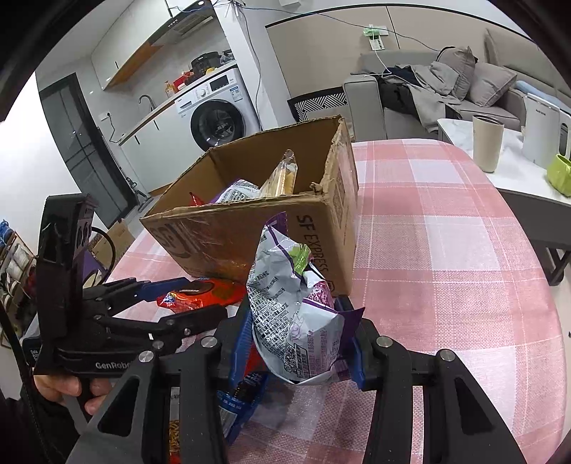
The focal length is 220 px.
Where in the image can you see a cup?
(487, 143)

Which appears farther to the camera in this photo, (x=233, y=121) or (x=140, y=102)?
(x=140, y=102)

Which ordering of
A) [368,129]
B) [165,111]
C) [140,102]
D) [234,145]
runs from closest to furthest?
1. [234,145]
2. [368,129]
3. [165,111]
4. [140,102]

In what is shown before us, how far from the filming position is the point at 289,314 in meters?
0.094

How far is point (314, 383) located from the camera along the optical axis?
0.092 meters

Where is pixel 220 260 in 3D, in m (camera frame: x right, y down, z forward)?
(-0.076, 0.014, 0.211)

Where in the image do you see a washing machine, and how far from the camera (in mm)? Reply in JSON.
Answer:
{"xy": [218, 114], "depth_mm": 1574}

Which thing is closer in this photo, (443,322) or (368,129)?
(443,322)

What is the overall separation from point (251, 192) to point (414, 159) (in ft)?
1.003

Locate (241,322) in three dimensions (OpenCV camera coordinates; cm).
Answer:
(-2.4, 3.3, 9.1)

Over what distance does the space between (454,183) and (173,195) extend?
40.7 cm

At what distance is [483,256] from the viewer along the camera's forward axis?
0.172 metres

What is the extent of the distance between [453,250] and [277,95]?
6.342ft

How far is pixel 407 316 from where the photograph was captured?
16.6cm

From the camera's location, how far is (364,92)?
3.563 ft

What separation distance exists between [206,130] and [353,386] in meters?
2.105

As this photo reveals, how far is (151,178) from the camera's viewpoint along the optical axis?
233.0cm

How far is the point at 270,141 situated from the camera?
10.77 inches

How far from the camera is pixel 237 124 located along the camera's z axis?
1555 millimetres
